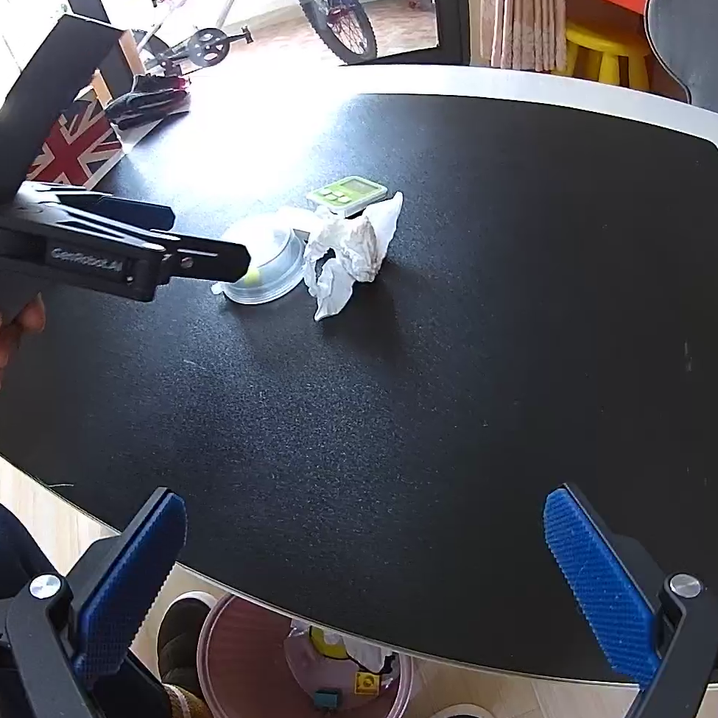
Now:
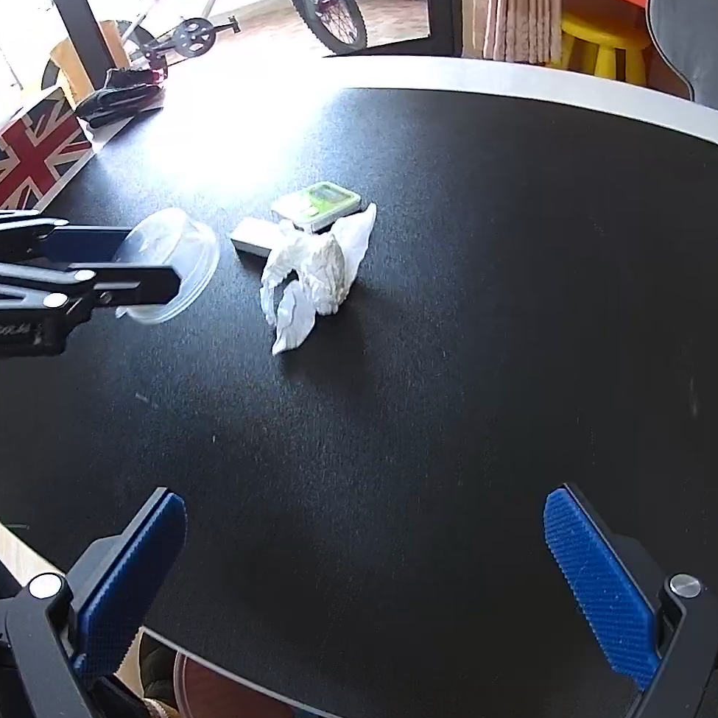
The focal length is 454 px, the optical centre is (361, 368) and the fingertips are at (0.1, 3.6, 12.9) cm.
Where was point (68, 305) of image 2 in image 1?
[164, 253]
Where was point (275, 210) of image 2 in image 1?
[310, 199]
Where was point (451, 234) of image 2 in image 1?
[469, 222]
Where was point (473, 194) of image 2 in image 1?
[487, 187]
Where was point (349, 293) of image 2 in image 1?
[381, 268]
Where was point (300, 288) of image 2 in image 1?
[338, 263]
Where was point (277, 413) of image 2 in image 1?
[320, 370]
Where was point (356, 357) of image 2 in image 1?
[388, 322]
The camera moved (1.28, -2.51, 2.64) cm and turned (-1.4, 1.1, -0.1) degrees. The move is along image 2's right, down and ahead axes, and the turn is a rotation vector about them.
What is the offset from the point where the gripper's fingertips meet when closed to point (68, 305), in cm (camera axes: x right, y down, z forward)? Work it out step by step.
Same point in image 1: (164, 253)
Lens distortion: too large to triangulate
Estimated depth: about 13.6 cm
Right of the camera: about -10.4 cm
Down from the camera: about -2.2 cm
Offset = (right, down, depth) - fingertips = (-10.4, -2.2, 13.6) - (0.1, 3.6, 12.9) = (-10.5, -5.8, 0.7) cm
Would the fingertips close on that exact spot? no
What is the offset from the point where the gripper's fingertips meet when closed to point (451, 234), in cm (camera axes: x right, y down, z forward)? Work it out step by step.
Same point in image 1: (469, 222)
Lens distortion: too large to triangulate
Estimated depth: about 25.1 cm
Right of the camera: about 5.2 cm
Down from the camera: about -7.7 cm
Offset = (right, down, depth) - fingertips = (5.2, -7.7, 25.1) - (0.1, 3.6, 12.9) = (5.1, -11.3, 12.2) cm
Would the fingertips close on that exact spot? no
